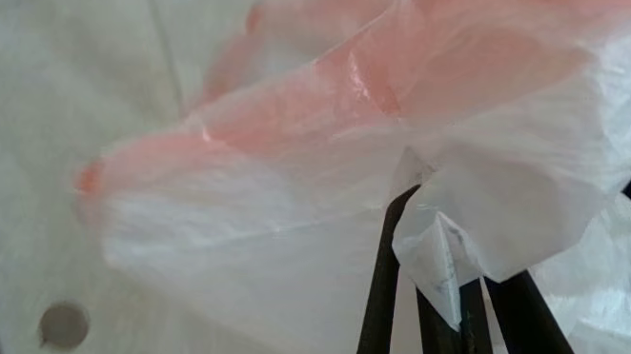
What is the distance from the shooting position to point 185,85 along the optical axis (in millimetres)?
857

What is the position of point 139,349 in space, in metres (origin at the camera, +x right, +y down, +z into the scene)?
(-0.216, 0.215, 0.778)

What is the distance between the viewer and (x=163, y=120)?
846 mm

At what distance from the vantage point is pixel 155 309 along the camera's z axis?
787 millimetres

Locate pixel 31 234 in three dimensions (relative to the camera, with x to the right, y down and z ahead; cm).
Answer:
(-35.6, 7.5, 82.5)

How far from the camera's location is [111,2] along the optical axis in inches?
34.99

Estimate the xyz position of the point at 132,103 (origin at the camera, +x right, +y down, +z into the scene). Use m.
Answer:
(-0.236, -0.094, 0.855)

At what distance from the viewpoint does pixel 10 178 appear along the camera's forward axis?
84.4cm

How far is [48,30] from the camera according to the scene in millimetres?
884

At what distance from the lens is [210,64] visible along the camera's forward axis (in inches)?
33.72

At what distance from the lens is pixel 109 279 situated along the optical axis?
31.36 inches

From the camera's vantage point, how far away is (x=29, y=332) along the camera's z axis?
79.9 centimetres
